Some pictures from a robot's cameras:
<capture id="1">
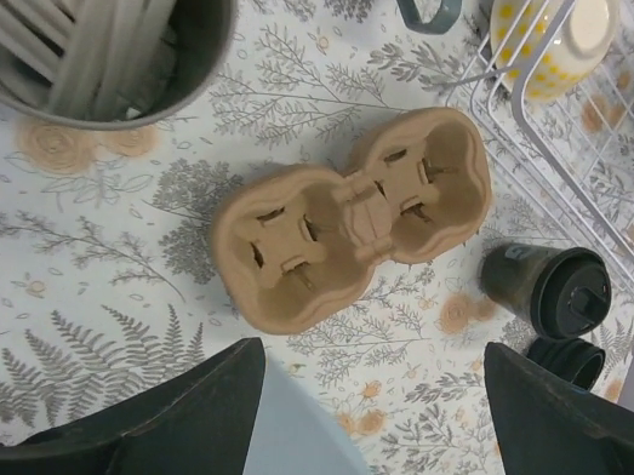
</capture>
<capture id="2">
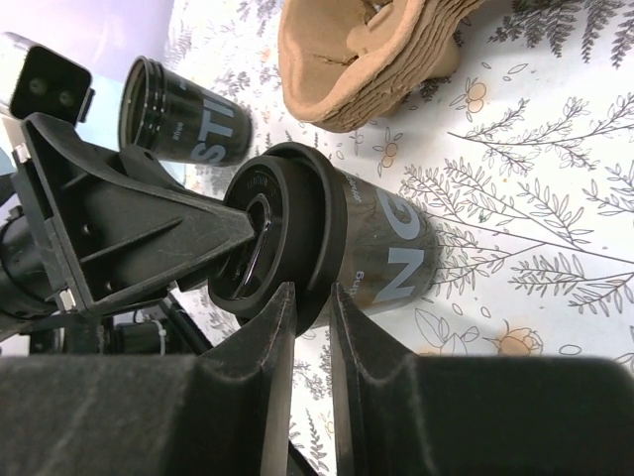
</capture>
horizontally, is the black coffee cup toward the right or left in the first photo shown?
Right
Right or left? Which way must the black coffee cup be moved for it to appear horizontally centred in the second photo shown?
Right
